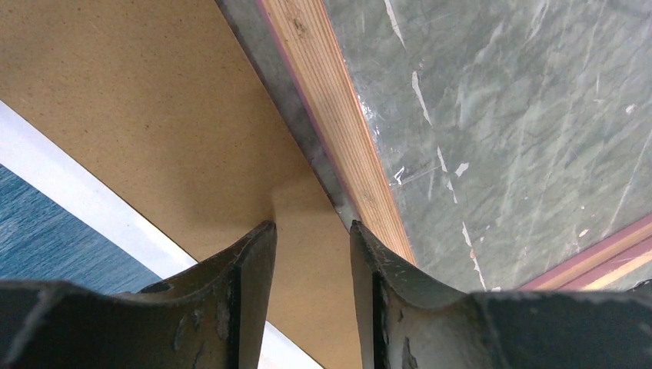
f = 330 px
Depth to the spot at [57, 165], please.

11 centimetres.

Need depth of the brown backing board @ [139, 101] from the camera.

11 centimetres.

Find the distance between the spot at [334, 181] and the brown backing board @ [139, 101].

8 centimetres.

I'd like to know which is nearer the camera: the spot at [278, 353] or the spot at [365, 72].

The spot at [365, 72].

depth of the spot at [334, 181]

15 centimetres.

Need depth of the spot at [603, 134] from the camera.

19 centimetres.

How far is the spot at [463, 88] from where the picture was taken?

15 centimetres.

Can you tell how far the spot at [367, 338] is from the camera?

8 centimetres.

